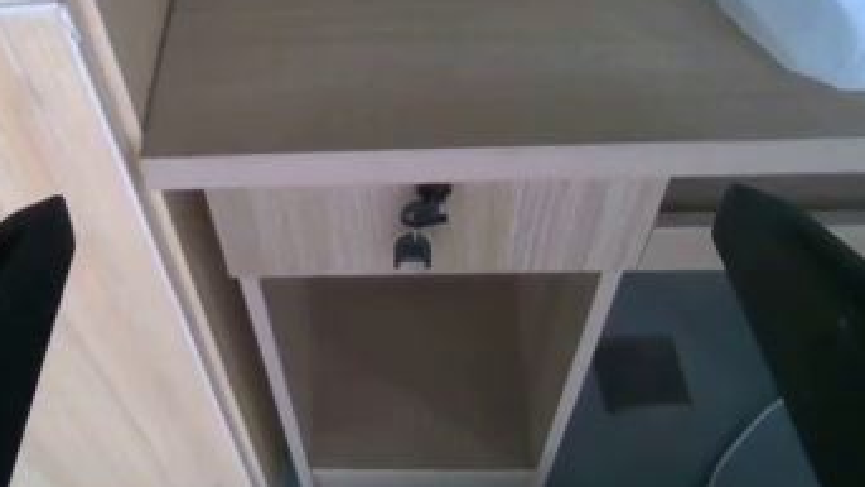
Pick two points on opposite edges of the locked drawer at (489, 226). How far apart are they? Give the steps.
Actual size ≈ 28.5 cm
Opposite edges: (218, 232), (652, 224)
Apparent size = sqrt((652 - 218)^2 + (232 - 224)^2) = 434 px
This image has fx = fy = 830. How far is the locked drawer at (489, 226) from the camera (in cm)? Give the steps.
Depth = focal length * actual size / apparent size = 830 * 28.5 / 434 = 54.5 cm
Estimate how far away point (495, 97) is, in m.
0.49
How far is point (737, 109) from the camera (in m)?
0.47
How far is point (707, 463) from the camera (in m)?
1.06
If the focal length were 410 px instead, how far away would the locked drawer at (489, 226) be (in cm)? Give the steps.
Depth = focal length * actual size / apparent size = 410 * 28.5 / 434 = 26.9 cm
